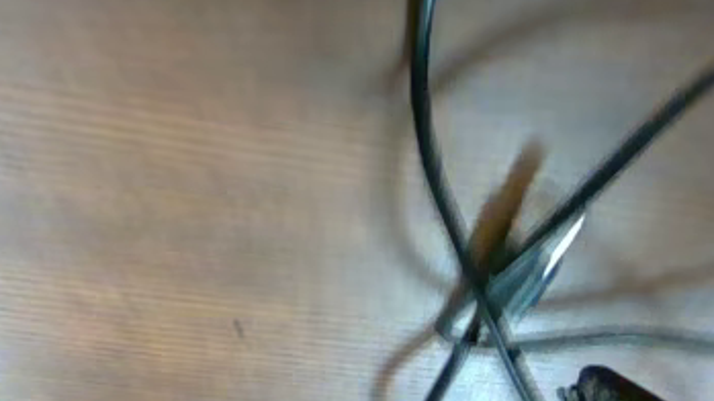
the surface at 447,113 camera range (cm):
15.1
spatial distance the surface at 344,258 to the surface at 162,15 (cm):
7.3
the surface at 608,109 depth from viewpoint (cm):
15.6
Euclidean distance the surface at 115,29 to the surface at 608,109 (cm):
11.0
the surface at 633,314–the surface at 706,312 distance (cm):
2.0
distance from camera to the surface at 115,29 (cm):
13.2
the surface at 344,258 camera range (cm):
16.6
